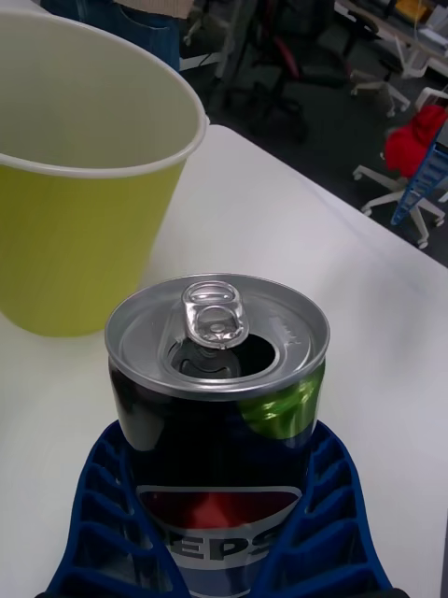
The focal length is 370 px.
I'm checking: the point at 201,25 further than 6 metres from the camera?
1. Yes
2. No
2.
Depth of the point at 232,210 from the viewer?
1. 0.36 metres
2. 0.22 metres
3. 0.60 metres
3.
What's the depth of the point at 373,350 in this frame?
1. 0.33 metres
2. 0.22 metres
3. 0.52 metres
3.
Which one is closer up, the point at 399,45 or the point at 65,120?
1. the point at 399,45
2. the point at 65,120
2.
